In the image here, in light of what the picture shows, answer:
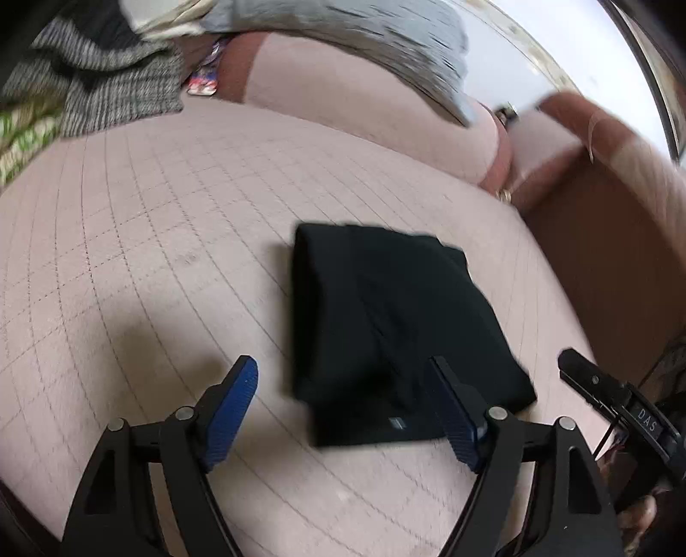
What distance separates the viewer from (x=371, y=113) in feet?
1.56

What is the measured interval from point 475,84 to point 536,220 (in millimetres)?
500

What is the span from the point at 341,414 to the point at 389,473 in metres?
0.06

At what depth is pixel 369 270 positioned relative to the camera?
17.5cm

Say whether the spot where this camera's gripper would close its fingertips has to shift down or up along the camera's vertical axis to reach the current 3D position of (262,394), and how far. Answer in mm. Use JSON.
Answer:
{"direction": "down", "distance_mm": 31}

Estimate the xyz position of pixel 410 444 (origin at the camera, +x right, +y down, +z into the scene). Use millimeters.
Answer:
(49, 112, 156)

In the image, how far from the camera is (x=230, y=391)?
0.266ft

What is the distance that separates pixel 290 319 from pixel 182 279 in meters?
0.09

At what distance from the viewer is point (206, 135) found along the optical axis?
0.957ft

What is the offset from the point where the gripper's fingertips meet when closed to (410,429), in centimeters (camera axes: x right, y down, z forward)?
(4.2, 5.1, 0.7)

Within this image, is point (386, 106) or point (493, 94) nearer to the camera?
point (386, 106)

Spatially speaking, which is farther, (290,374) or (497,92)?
(497,92)

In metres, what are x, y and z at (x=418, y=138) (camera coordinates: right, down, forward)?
(0.178, -0.340, 0.518)

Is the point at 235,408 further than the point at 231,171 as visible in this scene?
No

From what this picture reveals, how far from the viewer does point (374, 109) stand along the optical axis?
469 millimetres

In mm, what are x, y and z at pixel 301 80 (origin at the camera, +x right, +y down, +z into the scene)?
(-81, -423, 415)

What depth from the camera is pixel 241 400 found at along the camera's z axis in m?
0.09

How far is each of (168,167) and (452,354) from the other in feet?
1.09

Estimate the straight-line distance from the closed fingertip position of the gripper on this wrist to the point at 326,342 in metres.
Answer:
0.01

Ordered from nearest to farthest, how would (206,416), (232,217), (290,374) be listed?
(206,416) → (290,374) → (232,217)

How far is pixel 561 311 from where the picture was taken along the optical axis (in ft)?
1.30

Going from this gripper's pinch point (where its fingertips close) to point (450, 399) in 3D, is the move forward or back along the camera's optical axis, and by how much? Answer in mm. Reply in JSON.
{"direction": "back", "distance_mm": 51}

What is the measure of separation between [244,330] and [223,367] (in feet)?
0.10

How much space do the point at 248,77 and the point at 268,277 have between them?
49.1cm

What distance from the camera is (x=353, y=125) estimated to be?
1.628 feet

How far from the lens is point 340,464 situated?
134 mm

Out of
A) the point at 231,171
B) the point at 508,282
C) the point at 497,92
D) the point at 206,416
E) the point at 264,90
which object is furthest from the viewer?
the point at 497,92
